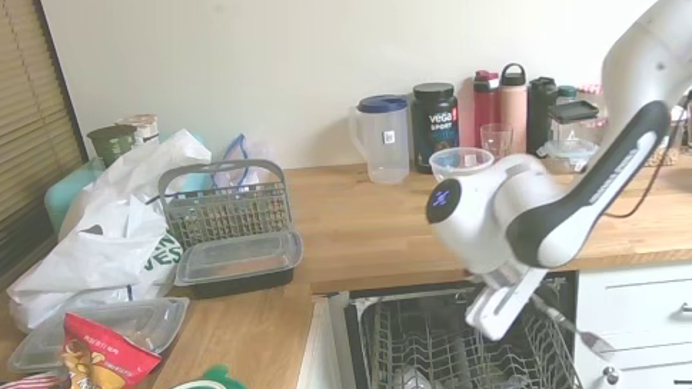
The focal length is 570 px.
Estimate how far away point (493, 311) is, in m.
0.870
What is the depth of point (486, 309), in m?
0.855
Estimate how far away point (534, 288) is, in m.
0.913
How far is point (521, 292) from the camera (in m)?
0.894
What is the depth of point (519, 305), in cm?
89.9
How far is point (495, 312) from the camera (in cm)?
87.3
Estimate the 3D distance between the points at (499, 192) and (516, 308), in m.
0.227
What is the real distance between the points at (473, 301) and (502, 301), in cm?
5.2
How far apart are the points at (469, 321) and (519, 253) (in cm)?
20.1
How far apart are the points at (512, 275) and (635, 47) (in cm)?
35.8
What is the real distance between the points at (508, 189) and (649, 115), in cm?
20.3
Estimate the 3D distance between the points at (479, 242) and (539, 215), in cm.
11.0
